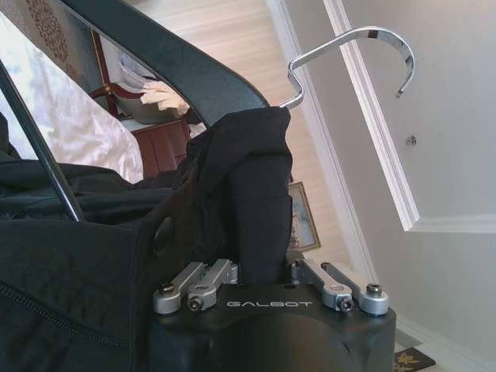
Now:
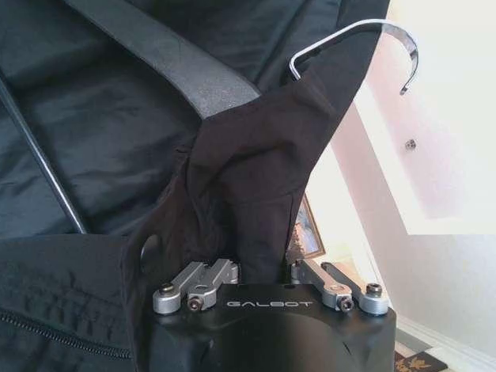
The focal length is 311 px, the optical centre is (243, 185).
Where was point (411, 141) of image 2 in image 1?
[412, 137]
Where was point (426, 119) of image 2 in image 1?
[428, 114]
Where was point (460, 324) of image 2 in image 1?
[450, 321]
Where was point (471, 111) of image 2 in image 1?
[474, 108]
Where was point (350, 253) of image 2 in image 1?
[345, 247]
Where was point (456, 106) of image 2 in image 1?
[458, 102]
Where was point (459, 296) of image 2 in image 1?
[450, 293]
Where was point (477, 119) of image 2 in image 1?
[479, 116]
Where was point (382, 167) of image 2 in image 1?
[381, 162]
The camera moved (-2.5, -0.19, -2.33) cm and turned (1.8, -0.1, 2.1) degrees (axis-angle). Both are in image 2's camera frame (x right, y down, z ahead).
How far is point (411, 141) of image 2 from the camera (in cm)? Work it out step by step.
Same point in image 1: (412, 137)
Lens distortion: small
With the camera's turn undone = (412, 137) rotated by (-1.8, 0.1, -2.1) degrees = (410, 141)
Disparity in x = 410 − 411 = -1 px, too small to triangulate
Depth ≈ 253.1 cm
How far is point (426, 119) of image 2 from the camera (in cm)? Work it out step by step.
Same point in image 1: (428, 114)
Lens distortion: small
With the camera's turn undone = (428, 114) rotated by (-1.8, 0.1, -2.1) degrees = (425, 117)
Disparity in y = 117 − 119 = -2 px, too small to triangulate
Depth ≈ 228.3 cm
